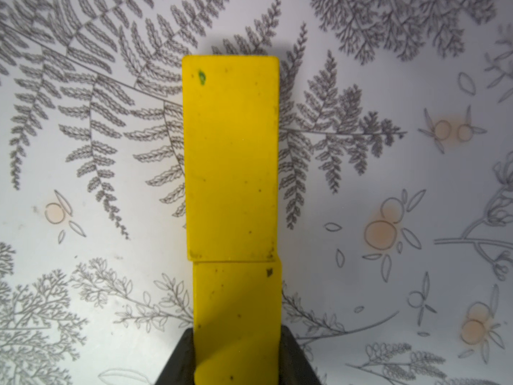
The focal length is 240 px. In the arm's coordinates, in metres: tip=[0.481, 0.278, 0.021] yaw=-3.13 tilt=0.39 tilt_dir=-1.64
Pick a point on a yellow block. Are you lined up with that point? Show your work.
Yellow block: at (236, 303)
Where the gripper would land: (235, 340)
Error right in the image: about 0.000 m
Error up in the image: about 0.019 m
Image right, in the arm's axes = (cos(yaw), sin(yaw)) = (cos(-3.13), sin(-3.13)) = (-1.000, -0.012)
Image up, in the arm's axes = (-sin(yaw), cos(yaw)) = (0.012, -1.000)
Move = error right * image right + error up * image up = 0.000 * (-1.000, -0.012) + 0.019 * (0.012, -1.000) = (0.000, -0.019) m
New position = tip + move = (0.481, 0.278) + (0.000, -0.019) = (0.481, 0.259) m
Length of the move = sqrt(0.000^2 + (-0.019)^2) = 0.019 m
Lined up (within 0.02 m)? 0.019 < 0.02, so yes
